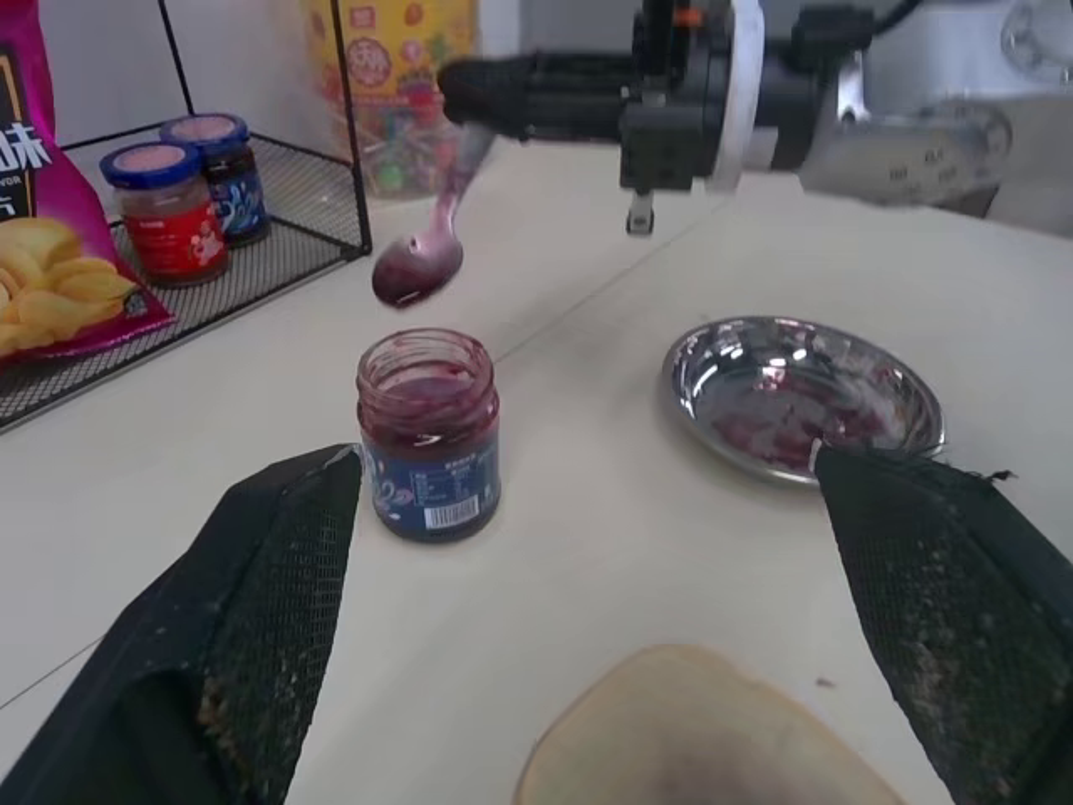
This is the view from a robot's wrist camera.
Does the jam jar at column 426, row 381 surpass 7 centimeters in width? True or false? False
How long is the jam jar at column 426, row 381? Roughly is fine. 9 centimeters.
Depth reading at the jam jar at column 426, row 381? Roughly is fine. That's 26 centimeters.
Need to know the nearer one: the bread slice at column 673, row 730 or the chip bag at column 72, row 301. The bread slice is nearer the lens.
